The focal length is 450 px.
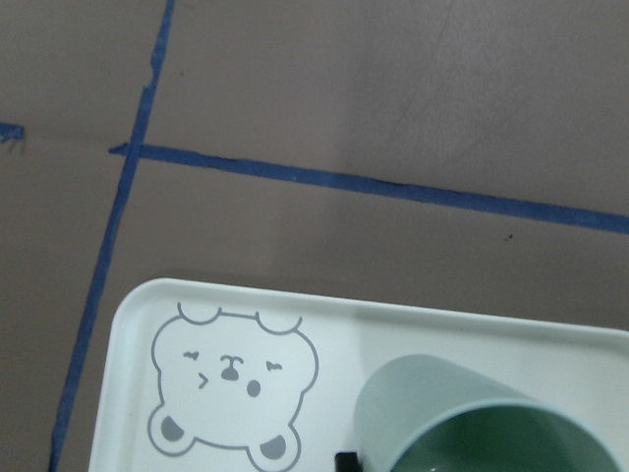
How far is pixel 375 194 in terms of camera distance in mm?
272

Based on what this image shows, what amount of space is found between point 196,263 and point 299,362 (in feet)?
0.291

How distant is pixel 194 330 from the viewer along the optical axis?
0.275 m

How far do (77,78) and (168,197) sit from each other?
115 mm

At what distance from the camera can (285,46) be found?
0.297 metres

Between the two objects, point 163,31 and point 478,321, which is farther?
point 163,31

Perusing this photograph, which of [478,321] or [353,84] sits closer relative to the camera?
[478,321]

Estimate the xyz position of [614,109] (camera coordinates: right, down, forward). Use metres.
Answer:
(0.170, -0.071, 0.258)

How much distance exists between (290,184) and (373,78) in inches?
3.32

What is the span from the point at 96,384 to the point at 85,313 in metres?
0.046

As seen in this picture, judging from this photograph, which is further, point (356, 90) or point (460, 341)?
point (356, 90)

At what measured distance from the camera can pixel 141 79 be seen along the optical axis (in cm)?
31.0

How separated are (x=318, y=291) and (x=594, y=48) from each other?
0.215m

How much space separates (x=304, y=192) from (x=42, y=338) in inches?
7.67

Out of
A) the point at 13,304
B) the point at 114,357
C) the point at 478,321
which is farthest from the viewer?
the point at 13,304

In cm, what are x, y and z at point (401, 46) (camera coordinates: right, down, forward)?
(5.4, -11.7, 28.4)

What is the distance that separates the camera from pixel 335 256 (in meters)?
0.271

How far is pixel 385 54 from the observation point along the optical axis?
0.934ft

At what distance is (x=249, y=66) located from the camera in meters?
0.299

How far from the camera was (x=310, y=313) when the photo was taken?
0.266 metres

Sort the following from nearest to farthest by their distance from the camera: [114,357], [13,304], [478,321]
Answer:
[478,321] → [114,357] → [13,304]

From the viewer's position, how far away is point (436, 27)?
0.282 m

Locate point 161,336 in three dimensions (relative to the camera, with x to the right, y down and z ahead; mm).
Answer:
(-94, 62, 277)
